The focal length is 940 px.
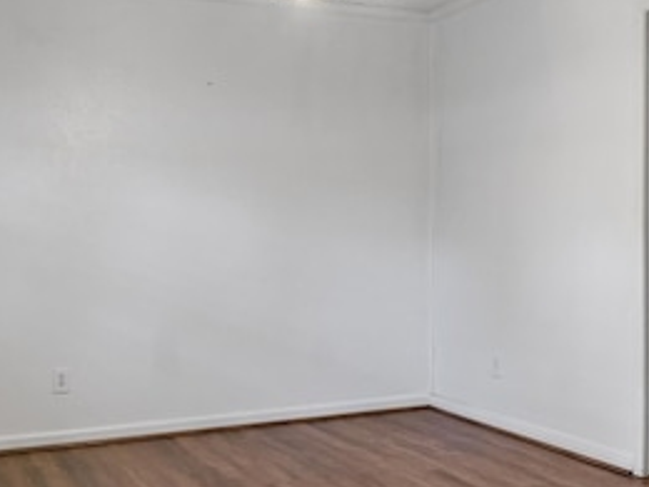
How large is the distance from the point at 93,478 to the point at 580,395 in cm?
241

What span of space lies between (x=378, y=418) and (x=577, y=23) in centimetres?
264

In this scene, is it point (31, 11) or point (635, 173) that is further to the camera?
point (31, 11)

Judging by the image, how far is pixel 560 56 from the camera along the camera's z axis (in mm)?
4800

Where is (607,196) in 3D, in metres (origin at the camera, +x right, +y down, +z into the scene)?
(1.37, -0.23, 4.46)

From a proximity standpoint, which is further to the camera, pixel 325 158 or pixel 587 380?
pixel 325 158

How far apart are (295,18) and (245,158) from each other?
93 cm

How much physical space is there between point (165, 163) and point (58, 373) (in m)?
1.30

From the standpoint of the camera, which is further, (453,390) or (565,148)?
(453,390)

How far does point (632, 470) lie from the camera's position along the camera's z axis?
4.29 m

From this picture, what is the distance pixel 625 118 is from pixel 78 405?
10.8 ft

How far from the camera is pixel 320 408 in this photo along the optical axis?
5806mm

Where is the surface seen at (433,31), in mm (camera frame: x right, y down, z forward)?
(715, -1386, 6083)

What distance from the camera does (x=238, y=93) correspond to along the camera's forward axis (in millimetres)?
5623

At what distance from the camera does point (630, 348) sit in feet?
14.2

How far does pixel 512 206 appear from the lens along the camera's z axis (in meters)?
5.22

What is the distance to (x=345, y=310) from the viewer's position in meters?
5.88

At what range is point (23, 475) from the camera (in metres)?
4.60

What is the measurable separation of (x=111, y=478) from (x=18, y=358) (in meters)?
1.02

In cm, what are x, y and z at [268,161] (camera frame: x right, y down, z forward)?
(-33, -50, 569)

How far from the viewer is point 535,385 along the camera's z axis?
504 cm
